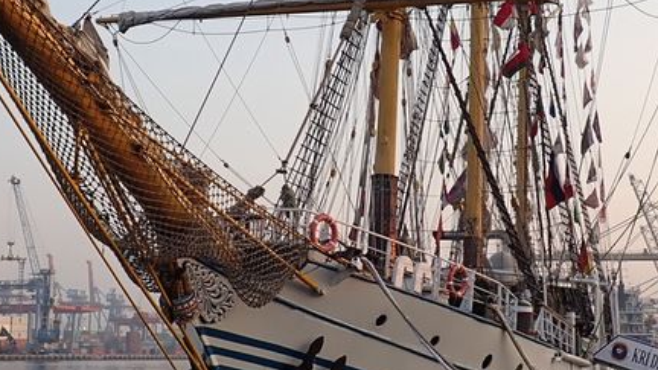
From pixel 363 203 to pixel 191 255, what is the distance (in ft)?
38.8

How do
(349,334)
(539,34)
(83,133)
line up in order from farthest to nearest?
(539,34), (349,334), (83,133)

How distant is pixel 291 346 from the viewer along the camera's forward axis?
15.5 m

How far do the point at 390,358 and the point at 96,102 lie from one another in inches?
230

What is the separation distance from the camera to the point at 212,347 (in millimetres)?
14963

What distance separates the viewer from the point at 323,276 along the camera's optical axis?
15549mm

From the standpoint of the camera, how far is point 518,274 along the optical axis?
2393 centimetres

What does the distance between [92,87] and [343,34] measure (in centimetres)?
832

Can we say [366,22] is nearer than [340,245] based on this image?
No

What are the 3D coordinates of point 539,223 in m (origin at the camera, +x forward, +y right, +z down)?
(30.80, 5.68, 1.02)

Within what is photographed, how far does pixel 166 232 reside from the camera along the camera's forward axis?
14629mm

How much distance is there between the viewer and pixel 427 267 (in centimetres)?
1717

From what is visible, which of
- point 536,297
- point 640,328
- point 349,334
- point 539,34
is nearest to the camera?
point 349,334

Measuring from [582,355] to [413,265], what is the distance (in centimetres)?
1072

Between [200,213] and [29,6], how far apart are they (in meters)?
3.71

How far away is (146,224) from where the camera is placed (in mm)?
14611

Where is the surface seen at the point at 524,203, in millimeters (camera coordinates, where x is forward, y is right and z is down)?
(32965, 5653, 515)

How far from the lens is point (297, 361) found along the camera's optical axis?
15.4 metres

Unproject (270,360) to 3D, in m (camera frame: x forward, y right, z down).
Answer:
(15.25, -0.80, 2.36)

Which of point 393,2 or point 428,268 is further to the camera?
point 393,2

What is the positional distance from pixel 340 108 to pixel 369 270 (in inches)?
182

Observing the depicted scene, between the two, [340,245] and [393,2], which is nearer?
[340,245]

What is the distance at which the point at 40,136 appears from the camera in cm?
1322
